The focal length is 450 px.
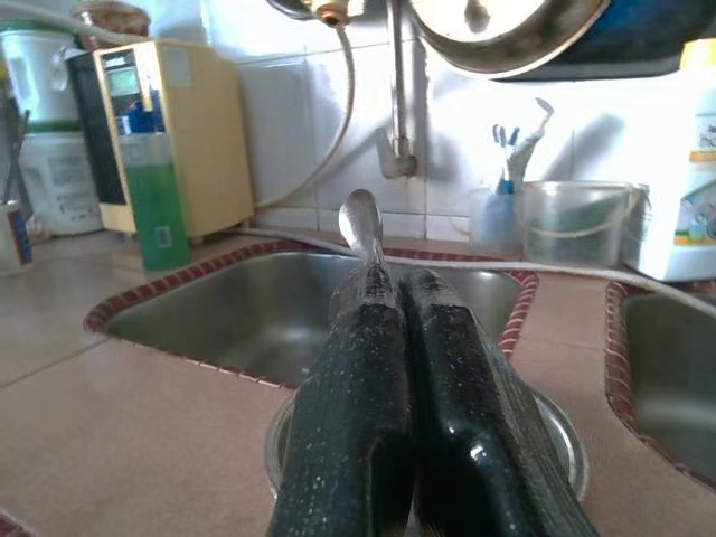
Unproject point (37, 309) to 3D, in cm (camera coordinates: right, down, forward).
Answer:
(-33.6, 5.0, 47.2)

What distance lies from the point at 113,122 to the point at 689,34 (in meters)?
0.72

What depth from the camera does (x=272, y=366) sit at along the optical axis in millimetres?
653

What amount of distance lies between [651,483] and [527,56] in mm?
447

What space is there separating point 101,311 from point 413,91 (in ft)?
1.56

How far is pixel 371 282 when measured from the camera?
0.09 metres

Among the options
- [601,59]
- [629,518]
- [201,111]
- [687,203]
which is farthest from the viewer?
[201,111]

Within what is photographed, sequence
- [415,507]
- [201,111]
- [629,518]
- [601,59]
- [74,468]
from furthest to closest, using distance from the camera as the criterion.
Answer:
[201,111], [601,59], [74,468], [629,518], [415,507]

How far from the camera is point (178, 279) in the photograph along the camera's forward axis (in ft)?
1.85

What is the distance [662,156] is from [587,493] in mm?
367

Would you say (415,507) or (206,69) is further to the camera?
(206,69)

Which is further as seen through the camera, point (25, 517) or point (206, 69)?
point (206, 69)

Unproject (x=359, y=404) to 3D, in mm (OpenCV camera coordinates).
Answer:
(1, 17, 55)

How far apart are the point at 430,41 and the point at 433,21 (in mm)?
33

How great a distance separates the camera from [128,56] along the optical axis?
2.000 ft

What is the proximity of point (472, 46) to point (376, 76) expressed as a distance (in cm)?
16.8

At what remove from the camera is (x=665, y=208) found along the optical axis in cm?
44.2

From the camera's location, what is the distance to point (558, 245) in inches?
18.72

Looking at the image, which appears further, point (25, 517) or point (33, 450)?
point (33, 450)

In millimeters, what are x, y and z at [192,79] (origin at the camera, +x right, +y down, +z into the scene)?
(-231, -259, 636)

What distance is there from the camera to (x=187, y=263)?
0.60 m

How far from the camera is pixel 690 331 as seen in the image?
45.5 cm

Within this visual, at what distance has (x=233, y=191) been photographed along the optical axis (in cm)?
72.7
